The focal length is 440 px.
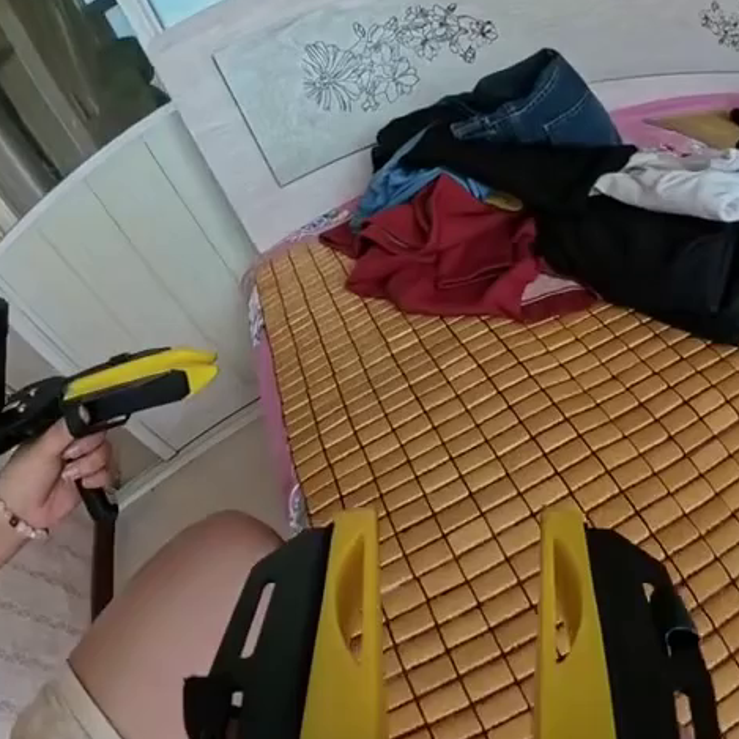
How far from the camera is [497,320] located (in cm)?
51.2

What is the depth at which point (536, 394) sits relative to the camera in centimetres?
41.2

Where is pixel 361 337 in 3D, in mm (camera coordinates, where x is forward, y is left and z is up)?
(570, 11, 40)

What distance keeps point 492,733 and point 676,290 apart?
0.458 metres

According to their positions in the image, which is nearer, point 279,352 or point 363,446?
point 363,446

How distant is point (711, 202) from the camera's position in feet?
1.260

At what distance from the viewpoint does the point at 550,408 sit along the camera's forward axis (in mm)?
393

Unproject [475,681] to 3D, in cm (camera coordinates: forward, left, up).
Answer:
(23.9, -6.6, -20.7)

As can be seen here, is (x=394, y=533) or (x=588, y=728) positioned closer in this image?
(x=588, y=728)

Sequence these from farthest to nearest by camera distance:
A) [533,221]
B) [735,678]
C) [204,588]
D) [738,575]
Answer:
[533,221], [204,588], [738,575], [735,678]

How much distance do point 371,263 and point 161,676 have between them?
0.554 metres

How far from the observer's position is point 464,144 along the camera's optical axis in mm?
648

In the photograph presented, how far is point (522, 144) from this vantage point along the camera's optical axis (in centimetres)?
61.1

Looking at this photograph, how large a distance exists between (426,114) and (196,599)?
2.631 feet

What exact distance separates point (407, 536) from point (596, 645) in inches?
11.70

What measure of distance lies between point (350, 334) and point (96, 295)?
33.74 inches

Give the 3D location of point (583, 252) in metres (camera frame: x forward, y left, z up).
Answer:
(0.508, -0.253, 0.157)

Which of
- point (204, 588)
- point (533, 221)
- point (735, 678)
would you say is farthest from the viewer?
point (533, 221)

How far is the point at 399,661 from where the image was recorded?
0.878 feet

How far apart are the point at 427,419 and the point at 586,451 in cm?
15.6

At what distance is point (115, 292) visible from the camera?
42.83 inches

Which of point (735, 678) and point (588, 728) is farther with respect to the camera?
point (735, 678)

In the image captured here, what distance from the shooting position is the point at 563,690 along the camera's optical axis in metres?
0.052
